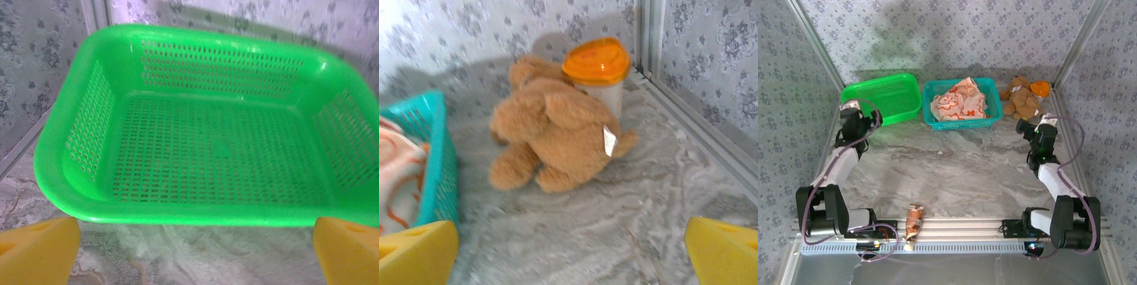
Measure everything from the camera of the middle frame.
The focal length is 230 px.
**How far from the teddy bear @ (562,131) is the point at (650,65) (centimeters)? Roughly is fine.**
Best guess: 34 centimeters.

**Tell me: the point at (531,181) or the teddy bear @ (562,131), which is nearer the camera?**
The teddy bear @ (562,131).

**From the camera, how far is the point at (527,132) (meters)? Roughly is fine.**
Its depth is about 0.24 meters.

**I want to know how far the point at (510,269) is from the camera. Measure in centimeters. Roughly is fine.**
Approximately 25 centimeters.

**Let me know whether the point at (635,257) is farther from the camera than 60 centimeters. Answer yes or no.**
no

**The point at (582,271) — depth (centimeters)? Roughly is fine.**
Somewhere near 23 centimeters.

